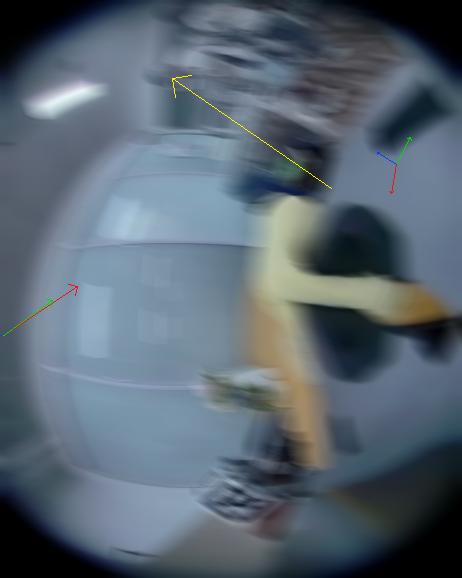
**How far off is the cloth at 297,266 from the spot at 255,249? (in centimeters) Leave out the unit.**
120.2

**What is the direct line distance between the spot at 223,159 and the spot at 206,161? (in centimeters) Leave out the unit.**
58.5

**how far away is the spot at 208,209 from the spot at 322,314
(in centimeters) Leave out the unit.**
146.1

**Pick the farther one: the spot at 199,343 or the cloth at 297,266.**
spot at 199,343

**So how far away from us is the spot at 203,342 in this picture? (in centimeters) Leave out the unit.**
89.7

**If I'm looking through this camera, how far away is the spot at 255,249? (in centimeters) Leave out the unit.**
123.2

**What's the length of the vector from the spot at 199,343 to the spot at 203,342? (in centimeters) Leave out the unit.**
2.6

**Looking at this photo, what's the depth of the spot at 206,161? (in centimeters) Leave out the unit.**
159.3

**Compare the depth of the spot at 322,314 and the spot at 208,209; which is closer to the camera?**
spot at 322,314

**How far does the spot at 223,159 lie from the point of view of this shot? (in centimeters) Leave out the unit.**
125.2

